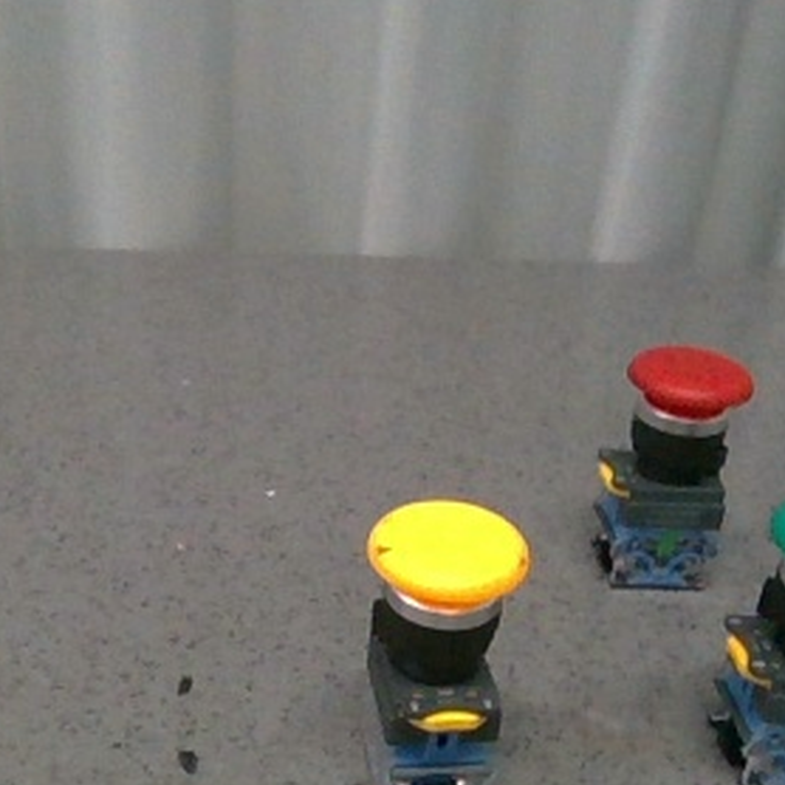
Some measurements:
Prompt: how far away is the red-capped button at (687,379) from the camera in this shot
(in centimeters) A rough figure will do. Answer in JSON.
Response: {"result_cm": 35}

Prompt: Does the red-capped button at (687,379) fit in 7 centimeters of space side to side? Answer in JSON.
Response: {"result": true}

